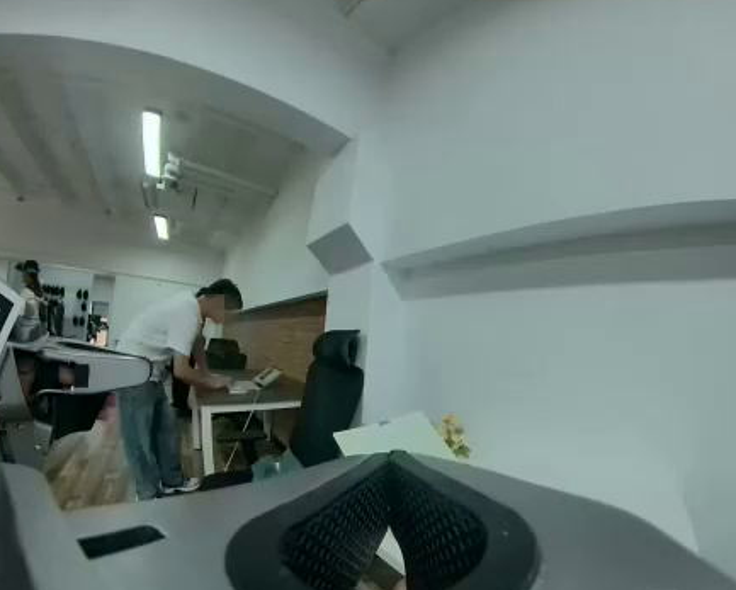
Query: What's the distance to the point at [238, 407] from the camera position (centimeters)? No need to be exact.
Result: 123
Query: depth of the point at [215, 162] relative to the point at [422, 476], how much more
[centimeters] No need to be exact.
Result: 260
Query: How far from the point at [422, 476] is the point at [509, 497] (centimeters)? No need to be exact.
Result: 3
